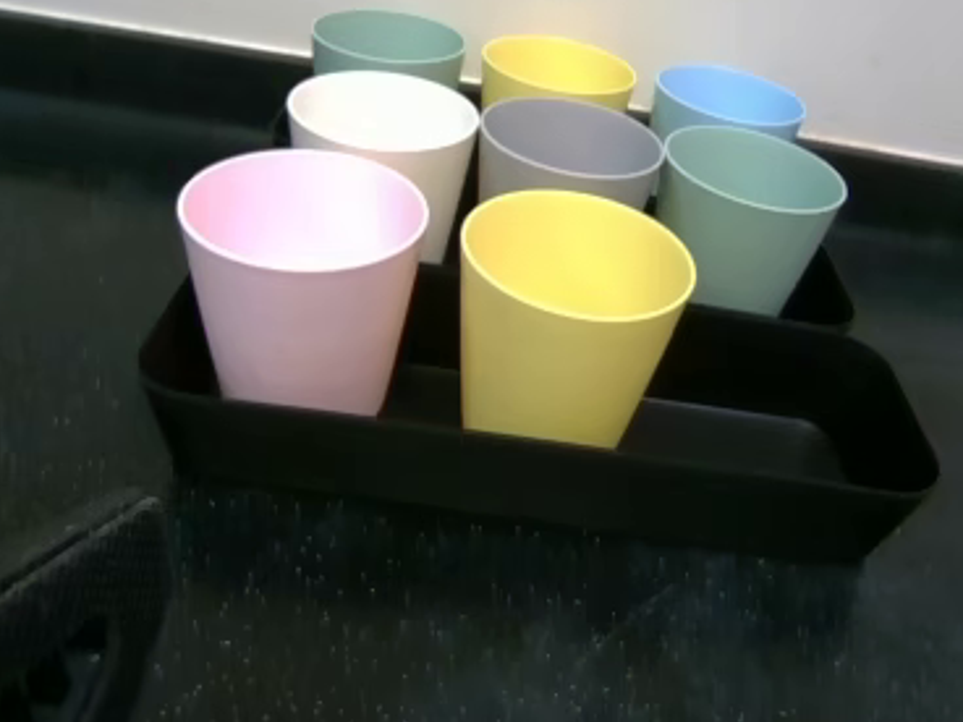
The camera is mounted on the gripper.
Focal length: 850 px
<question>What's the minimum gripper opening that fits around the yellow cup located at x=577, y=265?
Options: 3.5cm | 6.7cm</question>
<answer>6.7cm</answer>
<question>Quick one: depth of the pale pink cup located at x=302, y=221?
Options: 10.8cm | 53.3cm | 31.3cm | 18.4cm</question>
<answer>31.3cm</answer>
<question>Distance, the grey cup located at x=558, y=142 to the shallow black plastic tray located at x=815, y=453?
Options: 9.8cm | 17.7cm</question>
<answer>17.7cm</answer>
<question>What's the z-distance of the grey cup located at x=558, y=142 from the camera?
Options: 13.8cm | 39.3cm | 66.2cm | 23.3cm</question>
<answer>39.3cm</answer>
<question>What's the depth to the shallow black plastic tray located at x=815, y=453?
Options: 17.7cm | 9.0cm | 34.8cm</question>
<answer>34.8cm</answer>
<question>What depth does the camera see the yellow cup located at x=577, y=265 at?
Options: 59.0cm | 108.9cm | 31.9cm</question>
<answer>31.9cm</answer>
